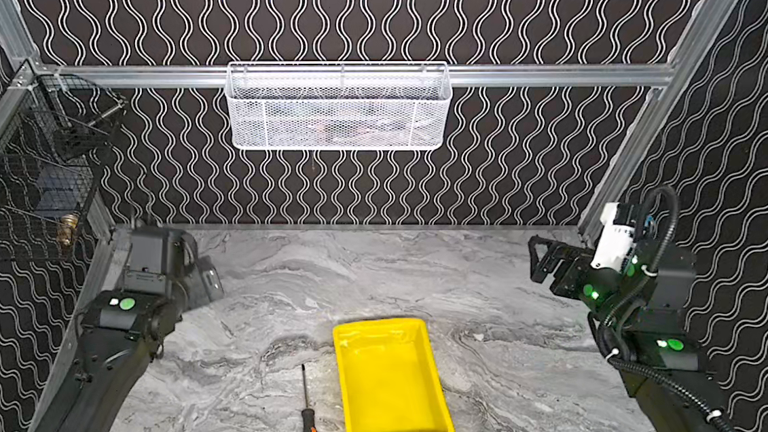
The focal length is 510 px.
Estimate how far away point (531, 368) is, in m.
0.994
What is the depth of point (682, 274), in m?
0.544
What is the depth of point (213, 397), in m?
0.957
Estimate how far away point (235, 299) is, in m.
1.098
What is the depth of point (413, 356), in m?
1.009
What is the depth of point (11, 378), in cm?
90.8
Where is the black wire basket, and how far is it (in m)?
(31, 192), 0.958 m
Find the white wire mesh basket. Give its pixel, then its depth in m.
(354, 106), 0.616 m
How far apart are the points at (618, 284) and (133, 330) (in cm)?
56.3
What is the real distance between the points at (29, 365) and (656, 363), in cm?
100.5
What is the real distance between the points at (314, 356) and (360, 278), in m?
0.226
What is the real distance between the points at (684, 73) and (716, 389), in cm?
69.8
